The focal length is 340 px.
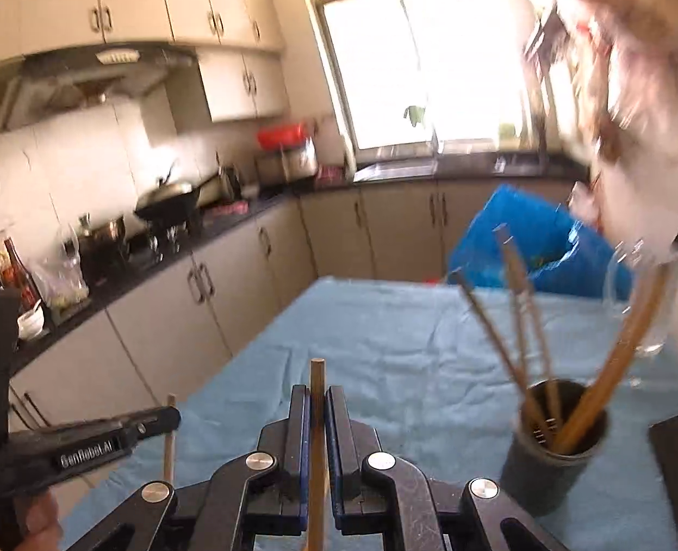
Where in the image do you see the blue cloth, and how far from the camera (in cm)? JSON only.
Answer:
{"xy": [399, 367], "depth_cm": 42.3}

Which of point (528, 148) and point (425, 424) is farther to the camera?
point (528, 148)

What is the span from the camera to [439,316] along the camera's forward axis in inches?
20.30

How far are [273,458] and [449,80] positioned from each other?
2.14 meters

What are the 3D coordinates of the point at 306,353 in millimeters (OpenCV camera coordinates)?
(-47, 116, 487)

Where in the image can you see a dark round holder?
(557, 449)

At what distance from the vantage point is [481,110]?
1.68 m

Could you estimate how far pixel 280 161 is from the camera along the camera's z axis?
5.336 ft

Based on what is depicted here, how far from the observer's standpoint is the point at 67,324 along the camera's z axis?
0.70 metres

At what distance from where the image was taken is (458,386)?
1.213 feet

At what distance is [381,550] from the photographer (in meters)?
0.20

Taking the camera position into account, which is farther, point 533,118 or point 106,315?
point 533,118

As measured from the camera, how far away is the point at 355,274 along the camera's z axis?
1799mm

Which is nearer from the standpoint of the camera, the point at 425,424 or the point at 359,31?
the point at 425,424

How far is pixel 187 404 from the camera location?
16.18 inches

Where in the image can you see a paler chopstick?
(316, 481)

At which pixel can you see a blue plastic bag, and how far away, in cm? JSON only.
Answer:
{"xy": [524, 236], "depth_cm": 72.6}

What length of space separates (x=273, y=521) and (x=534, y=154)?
2.02 meters

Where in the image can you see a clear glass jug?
(644, 291)

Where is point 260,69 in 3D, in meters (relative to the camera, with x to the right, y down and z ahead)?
(-0.457, -1.310, 1.776)

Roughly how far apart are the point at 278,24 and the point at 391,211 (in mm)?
1575

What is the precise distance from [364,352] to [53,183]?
1.46 m
